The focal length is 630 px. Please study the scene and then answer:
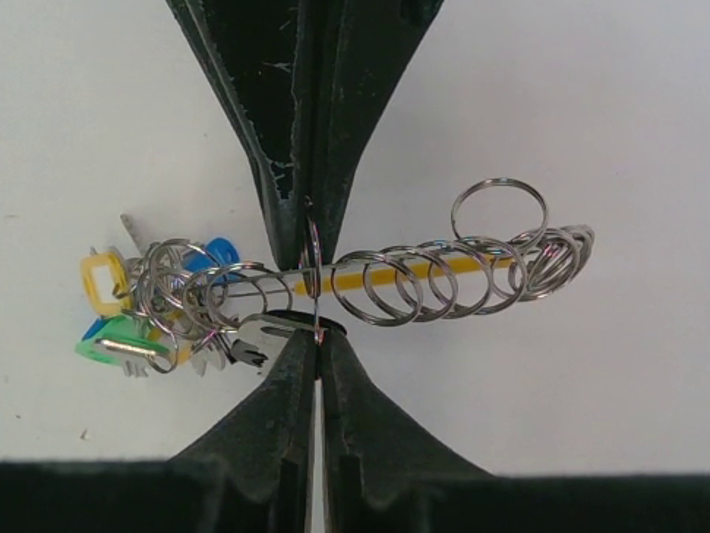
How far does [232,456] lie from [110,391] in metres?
0.211

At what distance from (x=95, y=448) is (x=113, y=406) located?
1.9 centimetres

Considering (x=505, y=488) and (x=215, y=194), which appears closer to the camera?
(x=505, y=488)

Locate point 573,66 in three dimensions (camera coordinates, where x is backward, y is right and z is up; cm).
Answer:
(-41.8, 14.2, 13.1)

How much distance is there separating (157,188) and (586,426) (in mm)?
303

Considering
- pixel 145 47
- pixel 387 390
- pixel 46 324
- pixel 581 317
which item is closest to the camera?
pixel 46 324

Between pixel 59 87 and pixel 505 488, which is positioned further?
pixel 59 87

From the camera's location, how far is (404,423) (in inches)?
3.56

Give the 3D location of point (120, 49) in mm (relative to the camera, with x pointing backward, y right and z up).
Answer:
(-275, -105, 97)

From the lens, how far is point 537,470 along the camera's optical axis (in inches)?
15.19

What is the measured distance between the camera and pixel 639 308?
0.438 metres

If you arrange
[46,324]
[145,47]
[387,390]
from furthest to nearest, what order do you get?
[387,390] → [145,47] → [46,324]

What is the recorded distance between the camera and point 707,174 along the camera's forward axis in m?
0.484

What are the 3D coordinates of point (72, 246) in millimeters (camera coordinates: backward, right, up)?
(-261, -120, 8)

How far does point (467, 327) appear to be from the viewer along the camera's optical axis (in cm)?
36.5

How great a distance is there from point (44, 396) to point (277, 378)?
0.614 feet

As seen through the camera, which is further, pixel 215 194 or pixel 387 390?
pixel 387 390

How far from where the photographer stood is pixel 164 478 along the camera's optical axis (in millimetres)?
33

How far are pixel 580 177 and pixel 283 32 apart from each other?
35.6cm

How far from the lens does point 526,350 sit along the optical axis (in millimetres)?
386

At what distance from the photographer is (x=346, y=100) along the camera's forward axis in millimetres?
113

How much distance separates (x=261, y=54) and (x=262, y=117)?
1.4cm

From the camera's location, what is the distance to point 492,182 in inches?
14.74
